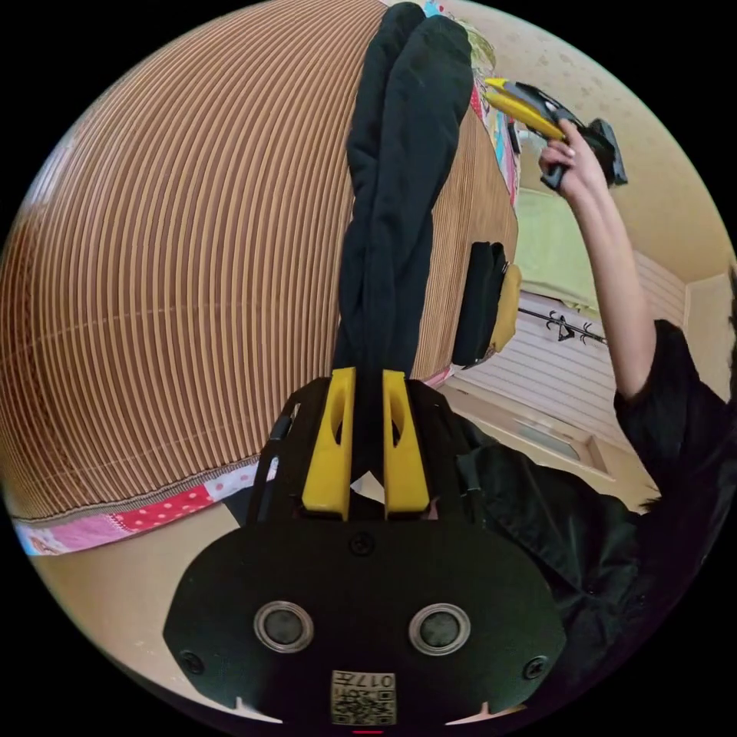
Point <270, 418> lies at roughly 23.3 centimeters from the camera.
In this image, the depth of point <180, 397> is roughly 14.7 centimeters.
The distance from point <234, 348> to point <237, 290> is 5.3 centimeters.
